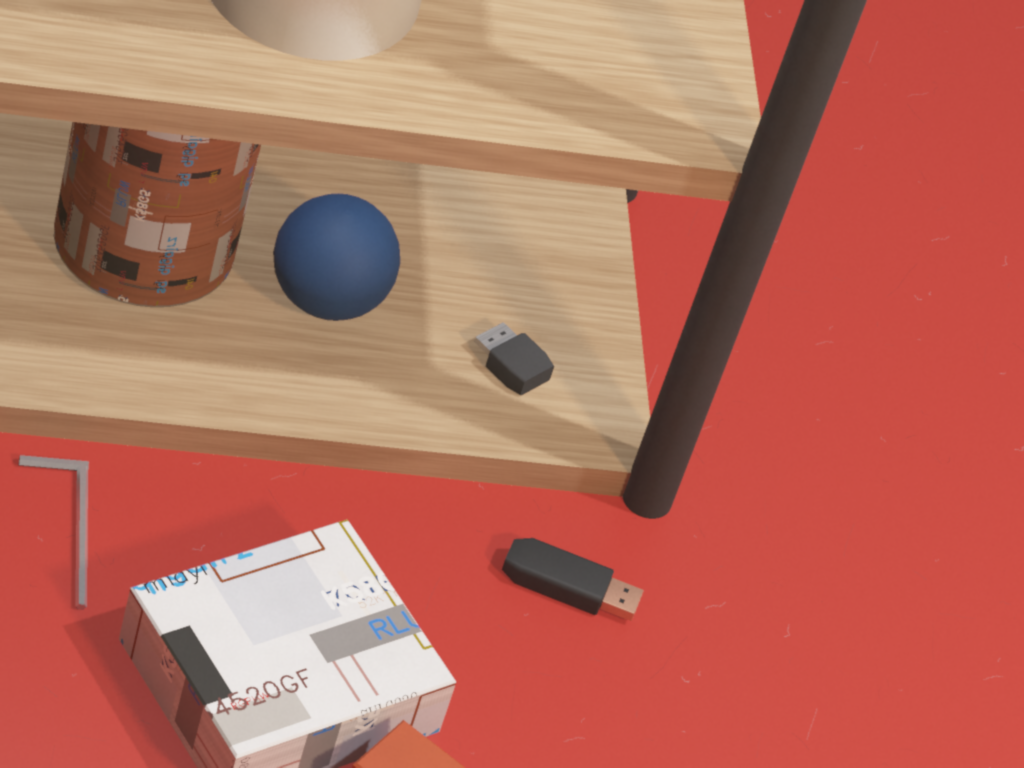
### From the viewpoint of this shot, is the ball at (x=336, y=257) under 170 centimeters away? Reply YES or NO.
YES

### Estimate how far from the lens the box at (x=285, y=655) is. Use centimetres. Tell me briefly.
Depth: 118 centimeters.

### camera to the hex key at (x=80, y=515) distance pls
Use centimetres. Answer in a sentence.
It's about 123 centimeters away.

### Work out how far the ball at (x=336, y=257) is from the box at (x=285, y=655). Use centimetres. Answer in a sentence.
I get 16 centimeters.

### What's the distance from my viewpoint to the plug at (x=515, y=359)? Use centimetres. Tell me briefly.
Roughly 130 centimeters from the viewpoint.

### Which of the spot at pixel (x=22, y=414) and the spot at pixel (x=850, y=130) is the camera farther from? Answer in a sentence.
The spot at pixel (x=850, y=130) is farther.

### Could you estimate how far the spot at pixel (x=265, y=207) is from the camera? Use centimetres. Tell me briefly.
134 centimeters, roughly.

